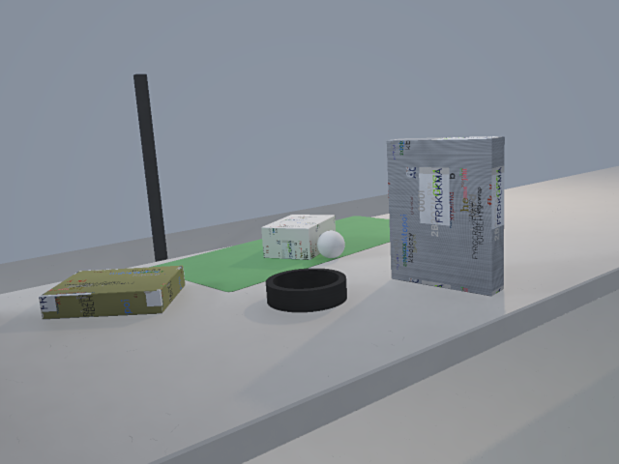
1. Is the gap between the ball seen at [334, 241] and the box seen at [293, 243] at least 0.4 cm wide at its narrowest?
yes
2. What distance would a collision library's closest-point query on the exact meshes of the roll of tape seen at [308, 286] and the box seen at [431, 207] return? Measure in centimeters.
7.4
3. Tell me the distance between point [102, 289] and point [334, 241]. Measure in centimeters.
31.9
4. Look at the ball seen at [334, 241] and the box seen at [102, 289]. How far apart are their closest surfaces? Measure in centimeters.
19.6
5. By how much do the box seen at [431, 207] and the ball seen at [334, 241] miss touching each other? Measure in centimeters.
11.5
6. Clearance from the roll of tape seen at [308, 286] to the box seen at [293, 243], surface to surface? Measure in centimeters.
12.9
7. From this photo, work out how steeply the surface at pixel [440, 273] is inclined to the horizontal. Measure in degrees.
90
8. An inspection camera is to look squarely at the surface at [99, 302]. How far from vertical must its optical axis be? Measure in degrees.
90
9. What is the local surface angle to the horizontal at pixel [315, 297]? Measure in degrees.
90
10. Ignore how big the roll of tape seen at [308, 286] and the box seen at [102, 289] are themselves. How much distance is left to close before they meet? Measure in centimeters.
11.4
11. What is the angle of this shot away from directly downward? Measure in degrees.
79
